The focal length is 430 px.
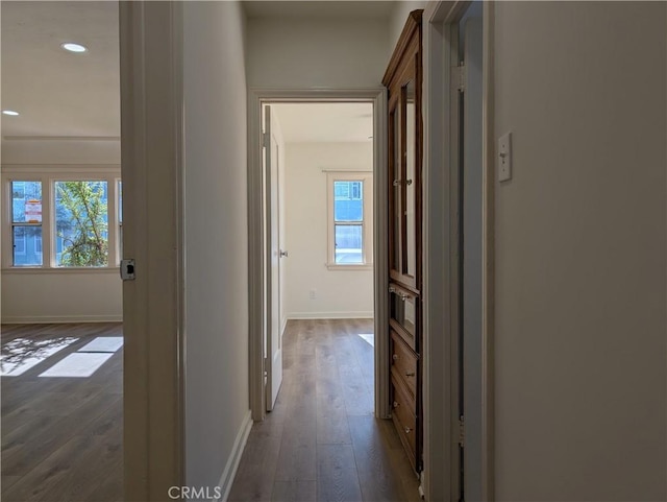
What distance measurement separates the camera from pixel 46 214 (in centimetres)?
588

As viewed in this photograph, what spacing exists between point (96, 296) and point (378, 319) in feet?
15.6

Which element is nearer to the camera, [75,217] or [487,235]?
[487,235]

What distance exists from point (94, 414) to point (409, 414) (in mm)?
1993

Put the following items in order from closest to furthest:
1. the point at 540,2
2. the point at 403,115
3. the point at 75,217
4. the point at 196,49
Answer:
the point at 540,2 → the point at 196,49 → the point at 403,115 → the point at 75,217

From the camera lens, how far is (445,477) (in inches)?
70.7

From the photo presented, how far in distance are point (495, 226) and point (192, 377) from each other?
3.36 ft

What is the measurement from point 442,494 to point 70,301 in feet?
18.9

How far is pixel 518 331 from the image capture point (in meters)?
1.02

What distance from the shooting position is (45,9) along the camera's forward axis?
258 cm

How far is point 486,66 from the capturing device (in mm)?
1143

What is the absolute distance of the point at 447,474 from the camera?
1.80 metres

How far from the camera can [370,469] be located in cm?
210

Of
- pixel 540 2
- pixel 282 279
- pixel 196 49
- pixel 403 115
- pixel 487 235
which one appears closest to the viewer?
pixel 540 2

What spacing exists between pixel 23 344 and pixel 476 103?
5.10m

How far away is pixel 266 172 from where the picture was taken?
287cm

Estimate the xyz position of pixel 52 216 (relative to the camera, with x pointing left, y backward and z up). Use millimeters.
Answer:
(3827, -5918, 469)

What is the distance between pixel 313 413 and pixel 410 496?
3.32ft

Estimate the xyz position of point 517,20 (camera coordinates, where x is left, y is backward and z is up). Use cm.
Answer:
(-43, -100, 53)

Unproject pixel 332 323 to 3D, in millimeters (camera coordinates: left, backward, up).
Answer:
(7, -5883, -974)

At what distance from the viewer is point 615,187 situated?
69cm

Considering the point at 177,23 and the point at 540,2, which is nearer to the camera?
the point at 540,2

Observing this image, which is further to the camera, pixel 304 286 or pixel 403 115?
pixel 304 286
